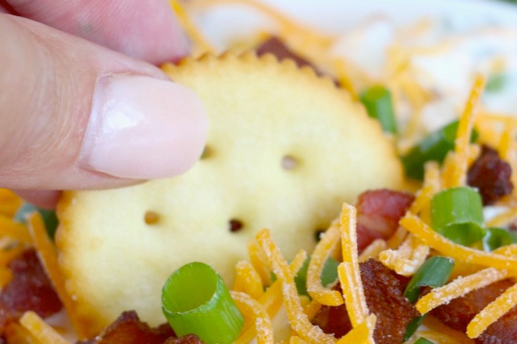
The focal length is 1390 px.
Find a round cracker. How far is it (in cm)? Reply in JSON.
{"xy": [227, 188], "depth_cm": 19.4}
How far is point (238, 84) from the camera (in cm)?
19.5
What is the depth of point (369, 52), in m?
0.24
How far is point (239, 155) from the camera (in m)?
0.19
